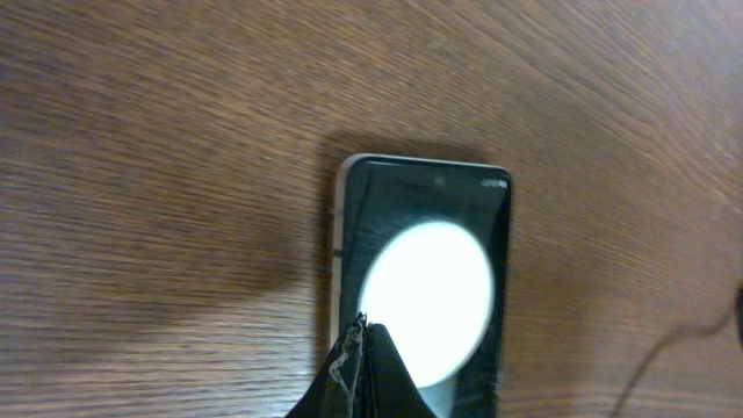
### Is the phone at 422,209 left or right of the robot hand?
For the phone at 422,209, it's right.

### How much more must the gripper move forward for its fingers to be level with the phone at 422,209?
Roughly 4 cm.

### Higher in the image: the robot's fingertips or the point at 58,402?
The robot's fingertips are higher in the image.

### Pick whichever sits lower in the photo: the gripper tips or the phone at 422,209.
The gripper tips are lower in the photo.

